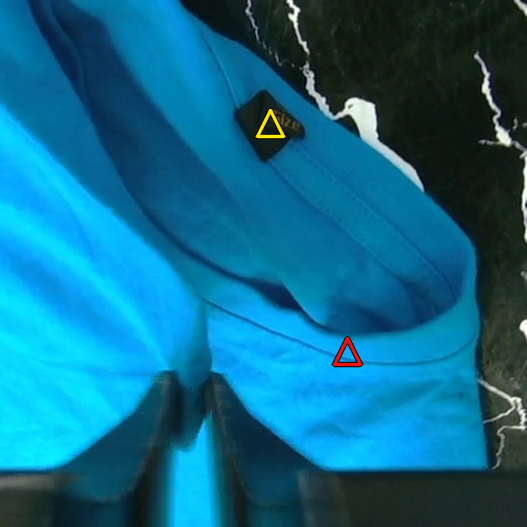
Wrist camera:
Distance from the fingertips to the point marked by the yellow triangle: 3 in.
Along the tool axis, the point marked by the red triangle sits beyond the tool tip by 1 in.
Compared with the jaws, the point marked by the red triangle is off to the right.
